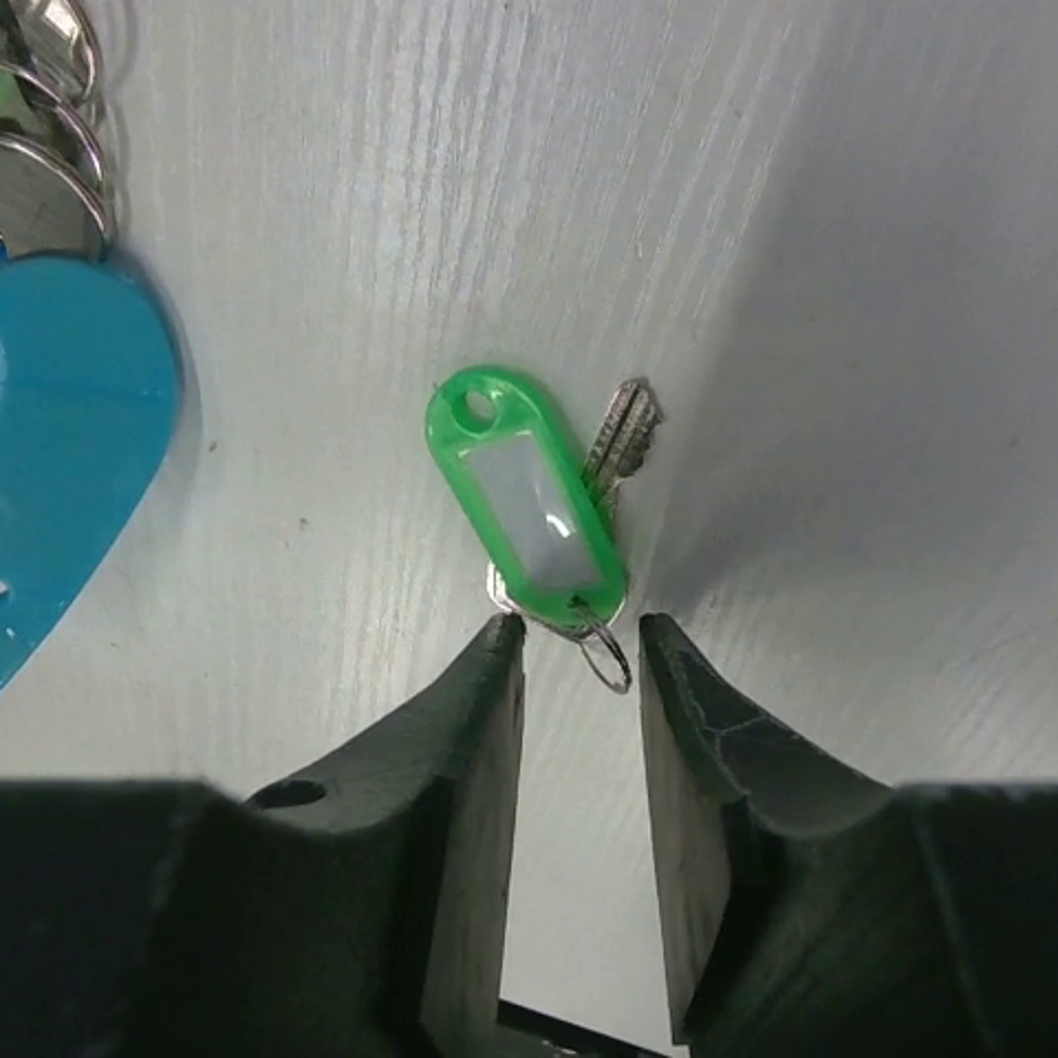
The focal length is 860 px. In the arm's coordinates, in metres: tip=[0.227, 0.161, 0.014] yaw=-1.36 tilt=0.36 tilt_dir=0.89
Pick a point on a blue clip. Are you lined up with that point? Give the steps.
Blue clip: pixel (67, 450)
Spot straight below the gripper: (586, 618)
Error right in the image ≈ -0.081 m
Error up in the image ≈ 0.032 m
Image right, in the arm's axes = (cos(yaw), sin(yaw)) = (cos(-1.36), sin(-1.36)) = (0.209, -0.978)
Image up, in the arm's axes = (-sin(yaw), cos(yaw)) = (0.978, 0.209)
Move = error right × image right + error up × image up = -0.081 × (0.209, -0.978) + 0.032 × (0.978, 0.209) = (0.014, 0.086) m
Goal = tip + move = (0.227, 0.161) + (0.014, 0.086) = (0.241, 0.247) m
Distance to move = √(0.014² + 0.086²) = 0.087 m
Lined up (within 0.02 m)? 0.087 ≥ 0.02, so no
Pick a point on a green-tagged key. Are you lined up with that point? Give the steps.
Green-tagged key: pixel (497, 435)
Spot straight below the gripper: (586, 618)
Error right in the image ≈ -0.014 m
Error up in the image ≈ 0.034 m
Image right, in the arm's axes = (cos(yaw), sin(yaw)) = (cos(-1.36), sin(-1.36)) = (0.209, -0.978)
Image up, in the arm's axes = (-sin(yaw), cos(yaw)) = (0.978, 0.209)
Move = error right × image right + error up × image up = -0.014 × (0.209, -0.978) + 0.034 × (0.978, 0.209) = (0.030, 0.021) m
Goal = tip + move = (0.227, 0.161) + (0.030, 0.021) = (0.257, 0.182) m
Distance to move = √(0.030² + 0.021²) = 0.037 m
Lined up (within 0.02 m)? 0.037 ≥ 0.02, so no
